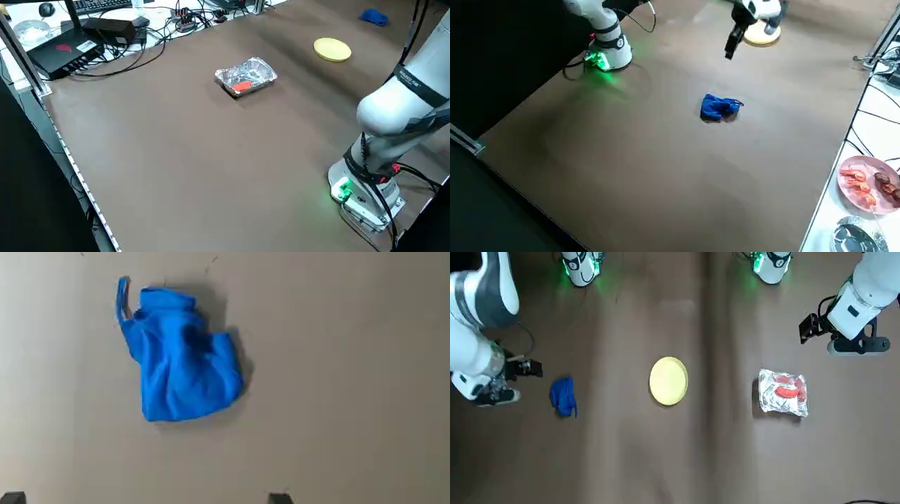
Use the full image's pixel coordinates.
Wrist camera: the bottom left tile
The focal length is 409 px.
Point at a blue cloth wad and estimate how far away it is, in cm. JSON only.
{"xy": [181, 369], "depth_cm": 40.2}
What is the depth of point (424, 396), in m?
0.456
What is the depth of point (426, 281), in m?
0.419
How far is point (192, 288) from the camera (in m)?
0.420
